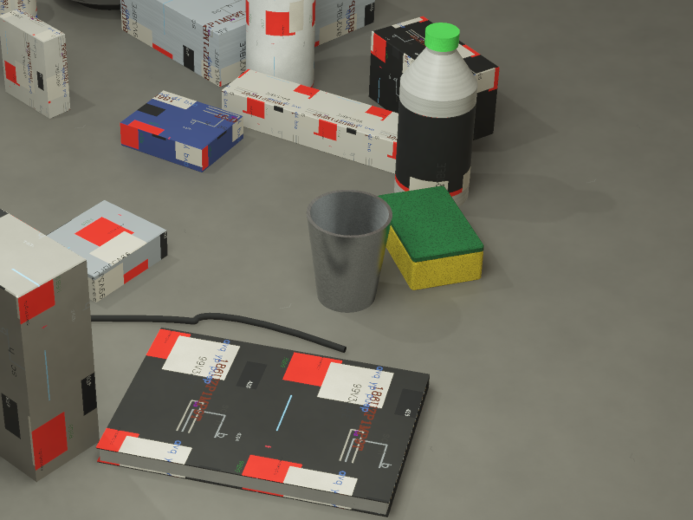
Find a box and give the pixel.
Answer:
(35,62)

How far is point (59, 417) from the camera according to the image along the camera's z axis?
123.1cm

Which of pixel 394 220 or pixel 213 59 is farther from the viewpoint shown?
pixel 213 59

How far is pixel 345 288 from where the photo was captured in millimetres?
1403

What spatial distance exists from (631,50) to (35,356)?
34.41 inches

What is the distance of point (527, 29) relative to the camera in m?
1.85

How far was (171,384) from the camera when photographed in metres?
1.32

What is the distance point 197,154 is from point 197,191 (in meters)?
0.04

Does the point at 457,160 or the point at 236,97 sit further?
the point at 236,97

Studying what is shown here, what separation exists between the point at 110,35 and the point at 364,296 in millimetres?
549

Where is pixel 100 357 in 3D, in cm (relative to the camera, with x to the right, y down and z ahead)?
(-19.9, 7.9, 136.4)

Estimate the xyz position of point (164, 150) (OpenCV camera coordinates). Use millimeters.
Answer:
(-173, -104, 1603)

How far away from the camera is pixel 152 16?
5.797ft

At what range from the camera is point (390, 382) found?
4.350 ft

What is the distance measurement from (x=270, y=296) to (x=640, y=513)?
0.38 metres

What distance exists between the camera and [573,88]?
174.7 centimetres

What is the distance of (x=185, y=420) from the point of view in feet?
4.20

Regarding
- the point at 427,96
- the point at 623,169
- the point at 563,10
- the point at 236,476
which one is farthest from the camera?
the point at 563,10
